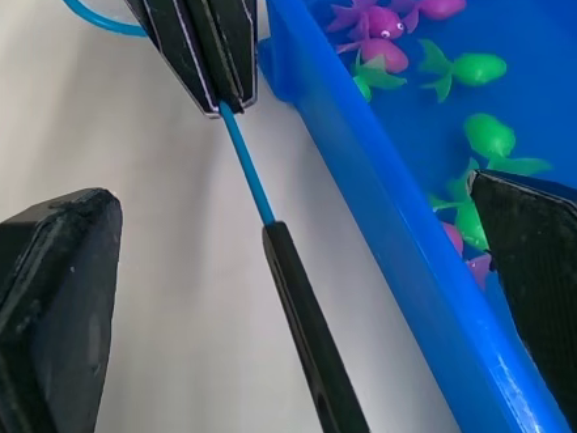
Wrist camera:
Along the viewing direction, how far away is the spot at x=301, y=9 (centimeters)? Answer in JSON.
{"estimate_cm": 17.7}
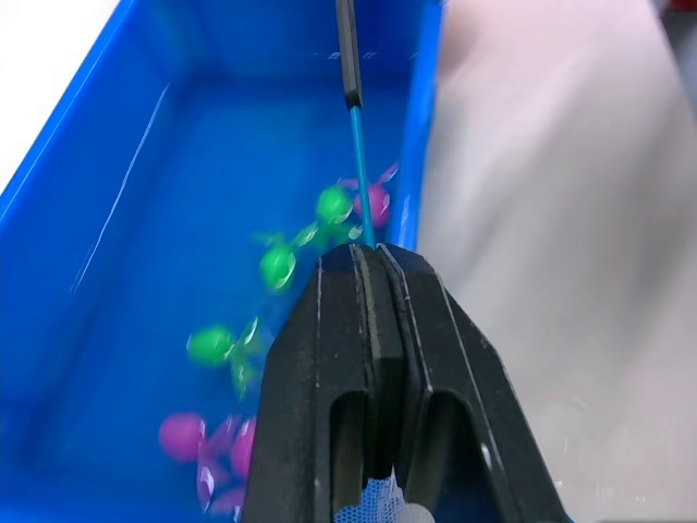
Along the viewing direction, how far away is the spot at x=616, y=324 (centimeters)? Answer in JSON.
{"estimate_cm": 19.8}
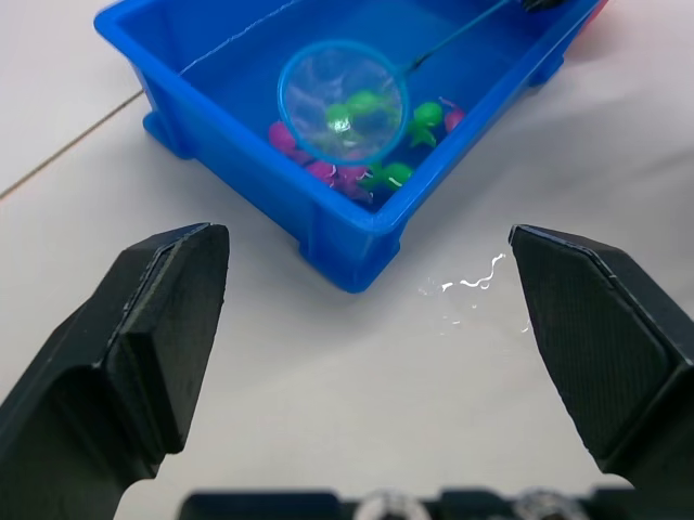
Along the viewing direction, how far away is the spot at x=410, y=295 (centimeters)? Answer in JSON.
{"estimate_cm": 24.4}
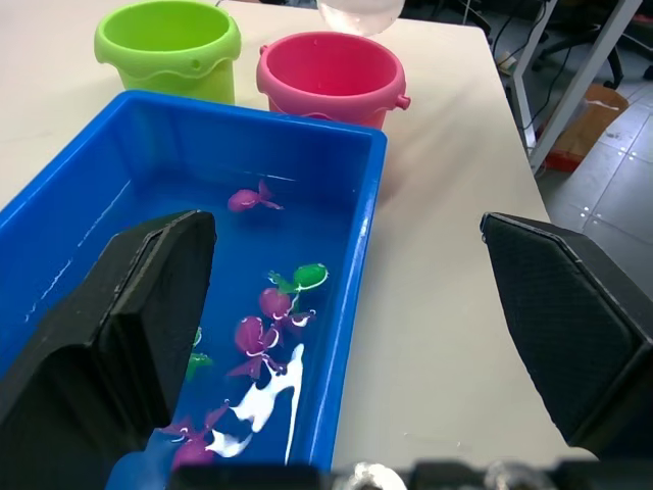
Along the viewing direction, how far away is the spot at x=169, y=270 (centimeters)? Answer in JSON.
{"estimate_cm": 6.8}
